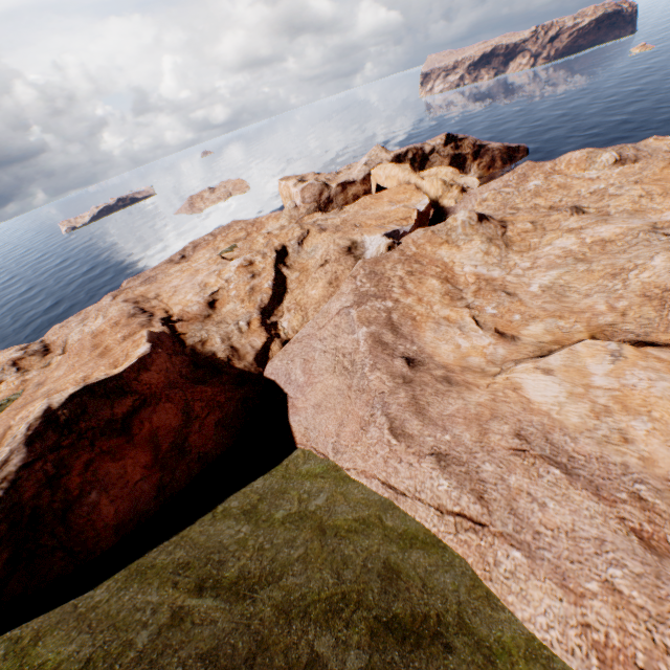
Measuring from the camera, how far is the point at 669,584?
31.5 ft

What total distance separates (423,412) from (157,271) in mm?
48325

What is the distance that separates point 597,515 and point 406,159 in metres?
69.2

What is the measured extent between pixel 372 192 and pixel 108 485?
63.0m

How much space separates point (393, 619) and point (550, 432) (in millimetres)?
9701

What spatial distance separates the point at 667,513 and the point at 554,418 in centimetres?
463

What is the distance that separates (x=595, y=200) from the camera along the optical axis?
30438 millimetres

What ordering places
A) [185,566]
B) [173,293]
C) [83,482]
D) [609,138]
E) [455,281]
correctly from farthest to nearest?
[609,138]
[173,293]
[455,281]
[83,482]
[185,566]

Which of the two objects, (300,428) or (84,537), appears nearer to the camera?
(84,537)

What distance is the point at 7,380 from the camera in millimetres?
30797

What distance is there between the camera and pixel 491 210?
1555 inches

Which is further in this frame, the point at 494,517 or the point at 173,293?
the point at 173,293

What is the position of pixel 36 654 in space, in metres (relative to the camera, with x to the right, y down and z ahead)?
(-8.51, 9.11, 9.54)

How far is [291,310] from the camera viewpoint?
3428 cm

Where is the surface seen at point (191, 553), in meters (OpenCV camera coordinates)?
(-5.71, 8.66, 13.30)

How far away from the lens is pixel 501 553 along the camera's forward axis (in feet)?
39.0

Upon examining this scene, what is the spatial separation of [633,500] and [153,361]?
24177mm

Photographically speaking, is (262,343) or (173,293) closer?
(262,343)

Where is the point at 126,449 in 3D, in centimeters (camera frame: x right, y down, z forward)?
(-1057, 580, 1695)

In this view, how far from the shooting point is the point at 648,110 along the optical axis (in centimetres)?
7506

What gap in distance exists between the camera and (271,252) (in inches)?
1641

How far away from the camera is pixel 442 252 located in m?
31.0

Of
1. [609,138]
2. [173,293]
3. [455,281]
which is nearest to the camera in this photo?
[455,281]
